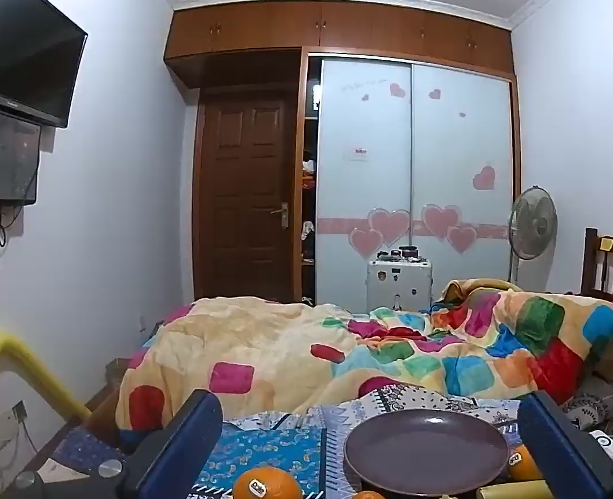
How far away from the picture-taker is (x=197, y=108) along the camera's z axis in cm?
279.9

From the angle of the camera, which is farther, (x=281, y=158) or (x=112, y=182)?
(x=281, y=158)

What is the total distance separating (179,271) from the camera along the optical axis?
9.291 ft

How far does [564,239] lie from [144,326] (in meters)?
2.63

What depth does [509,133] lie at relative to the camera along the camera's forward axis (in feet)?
7.05

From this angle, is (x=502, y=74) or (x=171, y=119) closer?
(x=502, y=74)

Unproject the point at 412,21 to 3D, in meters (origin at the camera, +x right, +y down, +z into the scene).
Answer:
(0.661, -1.660, 2.100)

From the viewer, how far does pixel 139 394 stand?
26.79 inches

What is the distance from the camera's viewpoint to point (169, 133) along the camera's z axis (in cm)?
250.3

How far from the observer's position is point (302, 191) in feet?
7.26

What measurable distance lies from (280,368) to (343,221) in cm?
162.7

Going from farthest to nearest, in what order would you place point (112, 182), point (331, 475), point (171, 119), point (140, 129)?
point (171, 119) > point (140, 129) > point (112, 182) > point (331, 475)

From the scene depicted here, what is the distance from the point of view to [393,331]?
3.572 feet

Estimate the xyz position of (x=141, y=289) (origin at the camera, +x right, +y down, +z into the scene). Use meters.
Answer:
(-1.068, 0.225, 2.100)

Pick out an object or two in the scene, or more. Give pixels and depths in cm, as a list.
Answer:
- empty purple plate (426, 452): 35.3 cm
- bunched colourful quilt (369, 358): 71.8 cm

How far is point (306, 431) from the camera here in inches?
16.98

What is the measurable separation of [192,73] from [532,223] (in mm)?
2601

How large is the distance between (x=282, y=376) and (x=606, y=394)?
77.8 cm
